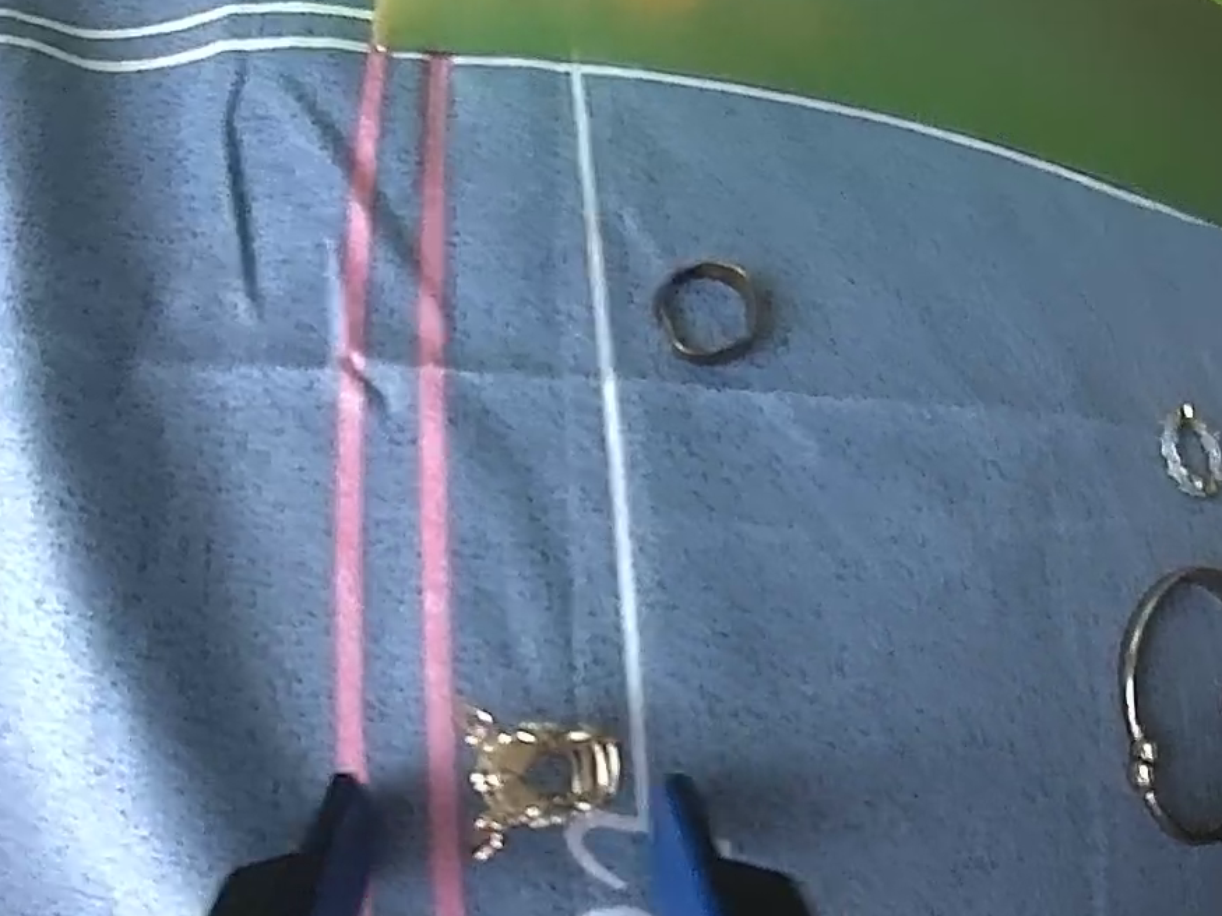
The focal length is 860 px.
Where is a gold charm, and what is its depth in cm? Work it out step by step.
Location: (541, 772)
Endpoints: (471, 782), (620, 768)
Apparent size = √((620 − 471)² + (782 − 768)²) = 150 px
Actual size ≈ 2.4 cm
Depth = focal length × actual size / apparent size = 860 × 2.4 / 150 = 13.8 cm
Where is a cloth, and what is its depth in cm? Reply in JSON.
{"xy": [52, 400], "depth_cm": 14.0}
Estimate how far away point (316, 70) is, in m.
0.165
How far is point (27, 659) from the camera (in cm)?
12.9
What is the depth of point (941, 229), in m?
0.168
